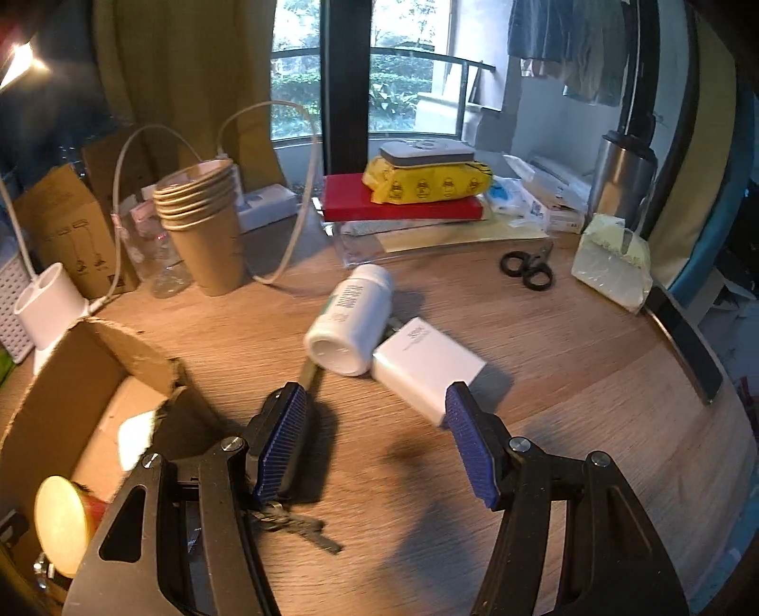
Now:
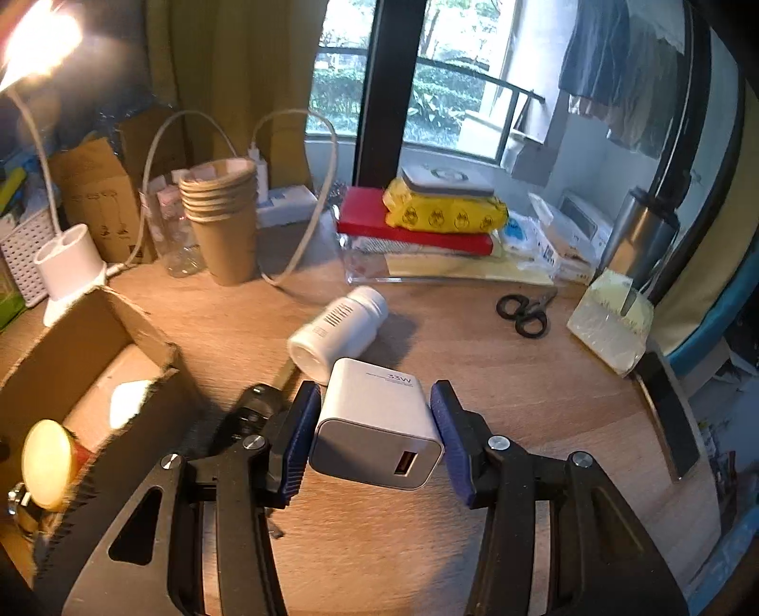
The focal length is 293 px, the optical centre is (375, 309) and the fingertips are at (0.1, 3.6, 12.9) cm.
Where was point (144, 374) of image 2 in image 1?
[148, 405]
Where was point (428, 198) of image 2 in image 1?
[411, 169]
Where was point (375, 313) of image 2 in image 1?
[386, 288]
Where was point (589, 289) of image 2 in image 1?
[584, 235]
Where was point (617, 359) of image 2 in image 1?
[627, 297]
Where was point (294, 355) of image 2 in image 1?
[313, 351]
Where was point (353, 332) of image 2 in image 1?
[371, 309]
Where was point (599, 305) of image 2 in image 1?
[599, 247]
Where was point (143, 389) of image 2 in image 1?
[149, 420]
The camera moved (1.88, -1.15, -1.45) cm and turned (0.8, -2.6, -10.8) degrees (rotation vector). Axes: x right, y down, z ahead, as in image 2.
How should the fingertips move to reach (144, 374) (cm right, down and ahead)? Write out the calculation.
Same point in image 1: (148, 405)
Lens distortion: too large to triangulate
Estimated depth ≈ 17.6 cm
Right of the camera ≈ -18.4 cm
Down from the camera ≈ 5.2 cm
From the fingertips = (right, down, depth) - fingertips = (-18.4, 5.2, 17.6) - (0.1, 3.6, 12.9) = (-18.5, 1.6, 4.7) cm
Between the fingers? no
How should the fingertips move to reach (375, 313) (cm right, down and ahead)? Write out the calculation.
Same point in image 1: (386, 288)
Lens distortion: small
With the camera's turn undone = (386, 288) rotated by (-0.8, 2.6, 10.8) degrees = (403, 296)
Shift in x = 403 - 375 = 28 px
Pixels from centre = 403 - 375 = 28 px
Depth = (focal length * move right - pixels from centre * move ahead) / shift = (293 * 1.88 - 28 * (-1.45)) / 28 = (550.84 - (-40.6)) / 28 = 591.44 / 28 = 21.1 cm
Right of the camera = (x - centre x) * depth / focal length = (375 - 375) * 21.1 / 293 = 0.0 cm
Down from the camera = (y - centre y) * depth / focal length = (313 - 309) * 21.1 / 293 = 0.3 cm
From the fingertips = (right, down, depth) - fingertips = (0.0, 0.3, 21.1) - (0.1, 3.6, 12.9) = (-0.1, -3.3, 8.2) cm
Between the fingers? no
